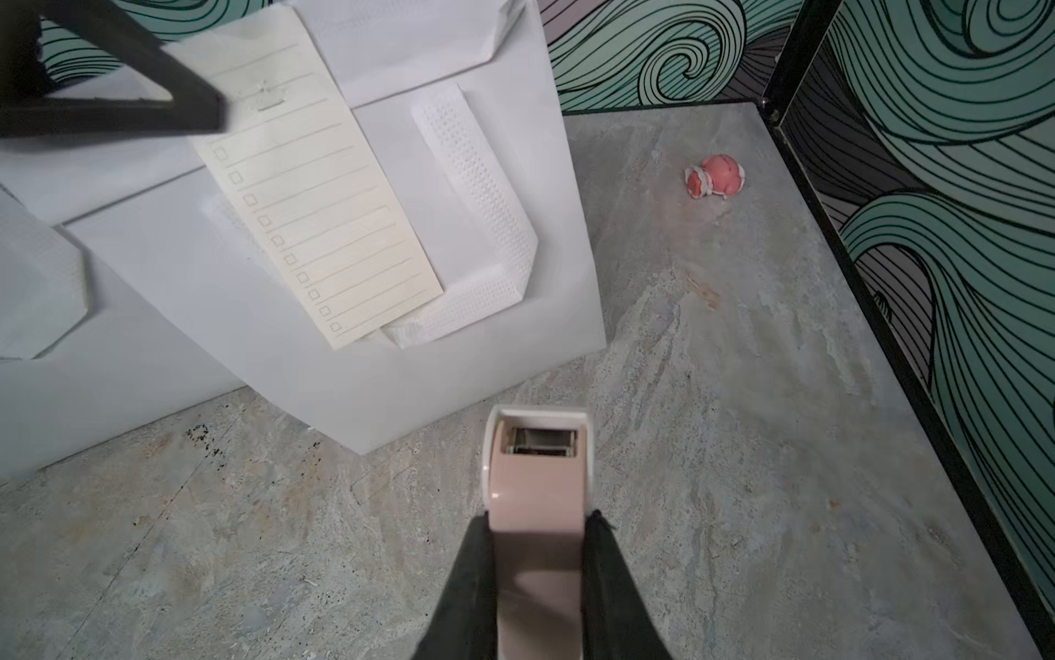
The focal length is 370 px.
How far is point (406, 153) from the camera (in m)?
0.184
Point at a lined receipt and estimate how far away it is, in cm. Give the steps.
Position in the image: (291, 161)
Endpoints: (236, 208), (364, 137)
Apparent size = sqrt((364 - 236)**2 + (208 - 137)**2) = 146 px
Real size ~ 6.7 cm
Depth = focal length * real size / apparent size = 370 * 6.7 / 146 = 17.0 cm
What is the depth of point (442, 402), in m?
0.319
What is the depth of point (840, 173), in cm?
44.6
